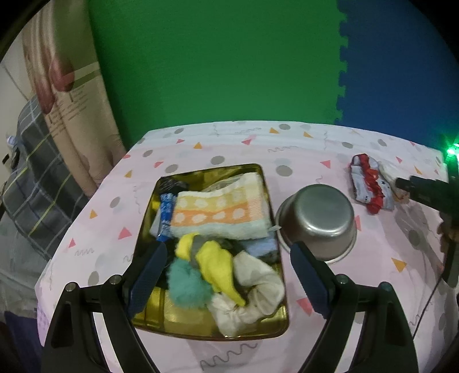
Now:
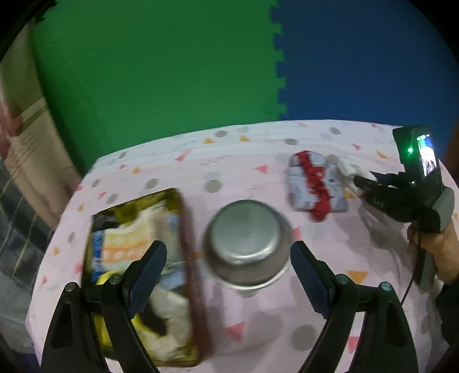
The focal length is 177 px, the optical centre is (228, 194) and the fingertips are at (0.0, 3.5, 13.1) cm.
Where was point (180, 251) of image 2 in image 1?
[270, 219]
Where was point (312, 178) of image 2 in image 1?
[369, 178]
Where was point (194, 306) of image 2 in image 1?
[282, 273]
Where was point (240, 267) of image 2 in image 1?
[319, 240]
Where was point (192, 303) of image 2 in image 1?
[281, 270]
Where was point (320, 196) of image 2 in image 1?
[376, 193]
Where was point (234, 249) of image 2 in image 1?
[315, 223]
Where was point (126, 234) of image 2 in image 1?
[210, 198]
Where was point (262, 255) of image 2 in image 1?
[337, 232]
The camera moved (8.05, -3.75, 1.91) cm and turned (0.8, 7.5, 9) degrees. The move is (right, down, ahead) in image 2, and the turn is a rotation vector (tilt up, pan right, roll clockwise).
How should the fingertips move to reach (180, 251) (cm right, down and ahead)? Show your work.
Match in image 1: (270, 219)
Lens distortion: small
With the camera's turn undone = (270, 219) rotated by (-0.8, -7.5, -9) degrees = (250, 216)
Disparity in x = 250 − 180 = 70 px
Pixels from centre = 250 − 228 = 22 px
Depth = (focal length × move right − pixels from centre × move ahead) ÷ disparity = (177 × 8.05 − 22 × 1.91) ÷ 70 = (1424.85 − 42.02) ÷ 70 = 1382.83 ÷ 70 = 19.8 cm
Right of the camera ≈ -5.8 cm
Down from the camera ≈ 6.7 cm
From the fingertips = (right, down, depth) − fingertips = (-5.8, 6.7, 19.8) − (0.0, 3.5, 13.1) = (-5.8, 3.2, 6.7) cm
Is that point where the fingertips would close? no
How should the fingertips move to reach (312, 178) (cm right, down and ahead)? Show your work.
Match in image 1: (369, 178)
Lens distortion: too large to triangulate
Depth by eye ≈ 25.9 cm
Right of the camera ≈ 13.4 cm
Down from the camera ≈ -2.6 cm
From the fingertips = (right, down, depth) − fingertips = (13.4, -2.6, 25.9) − (0.0, 3.5, 13.1) = (13.4, -6.1, 12.8) cm
Is that point where the fingertips would close? no
